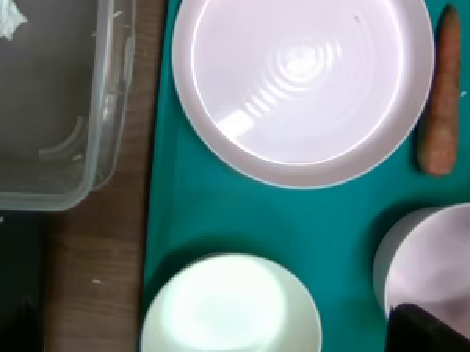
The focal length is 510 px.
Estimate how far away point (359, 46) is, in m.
0.37
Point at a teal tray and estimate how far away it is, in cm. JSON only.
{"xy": [317, 229], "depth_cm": 38.4}
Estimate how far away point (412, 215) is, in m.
0.38
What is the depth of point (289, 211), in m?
0.38
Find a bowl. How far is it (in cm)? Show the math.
Location: (234, 329)
Endpoints: (141, 338), (321, 338)
Span in the image = 321 - 141 = 180 px
Real span ≈ 12.1 cm
Distance = focal length × real span / span in the image = 510 × 12.1 / 180 = 34.3 cm
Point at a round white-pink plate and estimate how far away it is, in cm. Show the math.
Location: (303, 38)
Endpoints: (173, 53), (433, 53)
Span in the image = 433 - 173 = 260 px
Real span ≈ 18.8 cm
Distance = focal length × real span / span in the image = 510 × 18.8 / 260 = 36.9 cm
